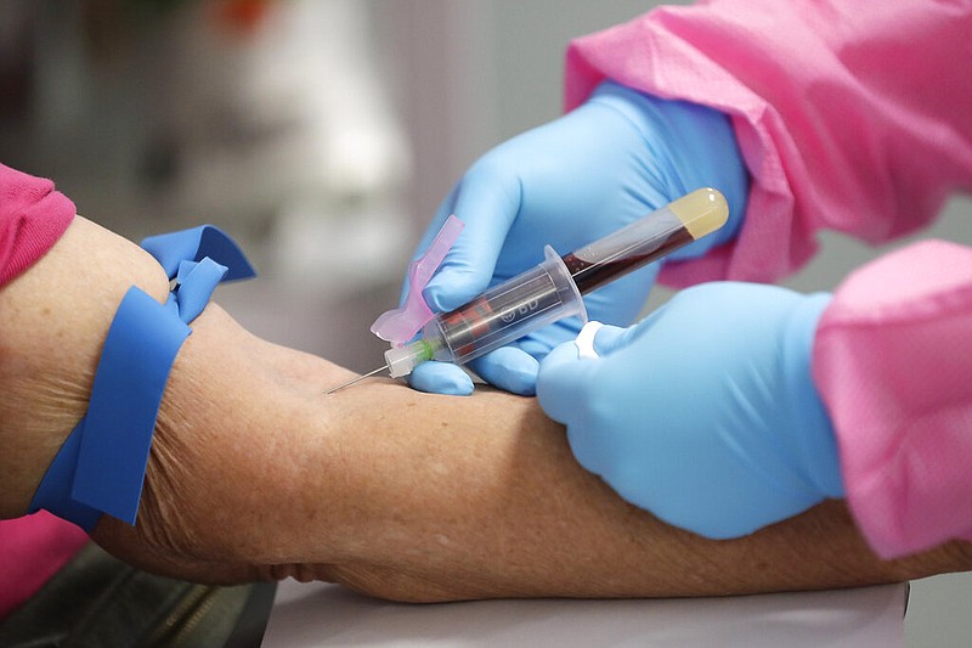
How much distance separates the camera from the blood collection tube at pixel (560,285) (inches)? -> about 18.1 in
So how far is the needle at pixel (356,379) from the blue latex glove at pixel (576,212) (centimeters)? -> about 10.3 cm
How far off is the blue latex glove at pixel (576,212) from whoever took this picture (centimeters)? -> about 50.9 cm
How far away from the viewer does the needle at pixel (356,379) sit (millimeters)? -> about 463 mm
